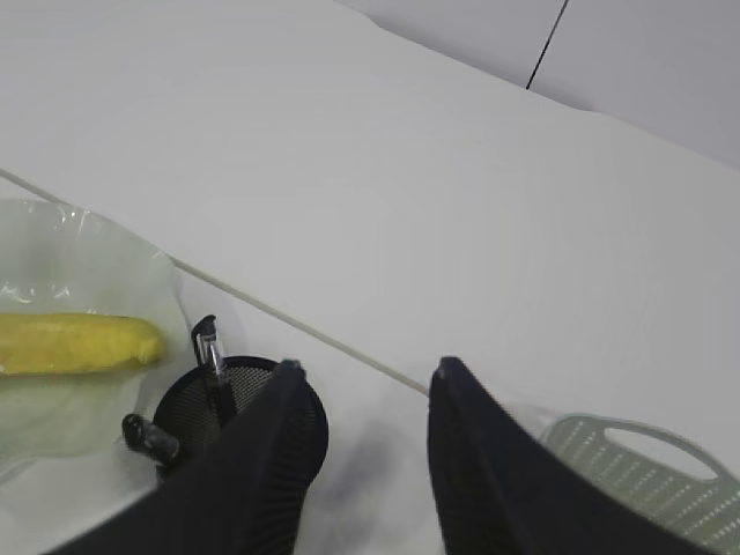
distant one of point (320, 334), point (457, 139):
point (457, 139)
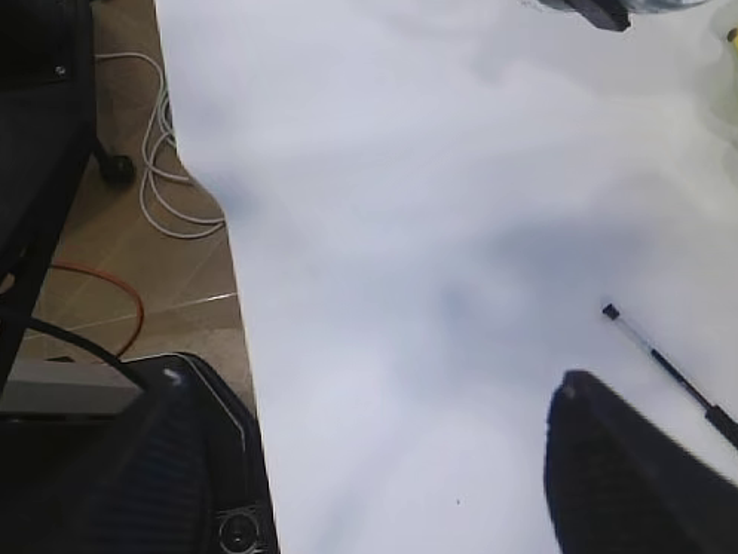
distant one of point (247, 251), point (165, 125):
point (165, 125)
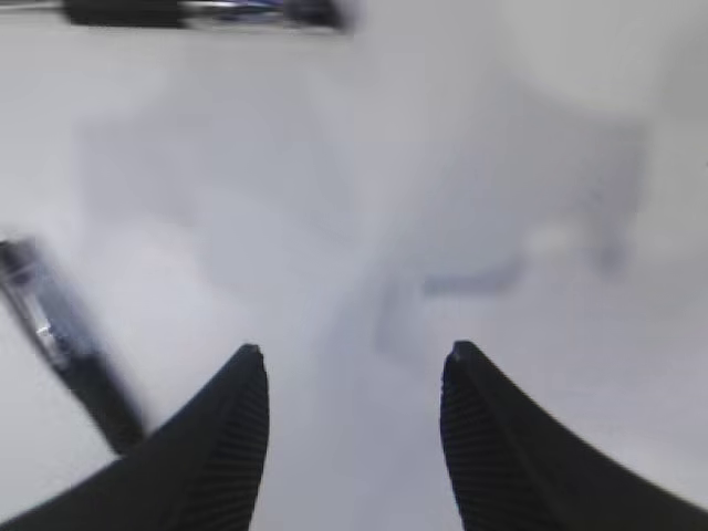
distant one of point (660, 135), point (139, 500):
point (660, 135)
